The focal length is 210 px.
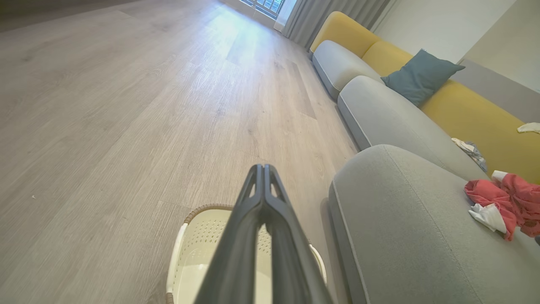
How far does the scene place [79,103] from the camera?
0.654m

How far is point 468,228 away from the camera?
0.423 meters

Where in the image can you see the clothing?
(506,198)

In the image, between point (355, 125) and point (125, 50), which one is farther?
point (355, 125)

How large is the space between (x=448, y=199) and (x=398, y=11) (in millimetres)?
3498

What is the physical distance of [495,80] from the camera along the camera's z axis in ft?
4.778

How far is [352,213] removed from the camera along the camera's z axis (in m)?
0.618

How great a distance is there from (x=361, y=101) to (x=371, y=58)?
1.412m

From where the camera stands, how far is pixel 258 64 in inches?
67.56

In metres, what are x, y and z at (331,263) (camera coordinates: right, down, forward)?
(0.202, 0.374, 0.645)

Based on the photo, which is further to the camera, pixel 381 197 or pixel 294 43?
pixel 294 43

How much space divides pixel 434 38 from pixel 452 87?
1170mm

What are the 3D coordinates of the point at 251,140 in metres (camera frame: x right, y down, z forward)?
(-0.075, -0.023, 0.921)

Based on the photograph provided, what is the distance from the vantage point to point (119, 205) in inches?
19.59

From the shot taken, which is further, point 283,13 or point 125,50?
point 283,13

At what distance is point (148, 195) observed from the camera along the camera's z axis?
0.547 metres

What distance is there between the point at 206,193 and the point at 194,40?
1.282 metres

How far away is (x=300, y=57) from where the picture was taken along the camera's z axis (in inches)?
105.34
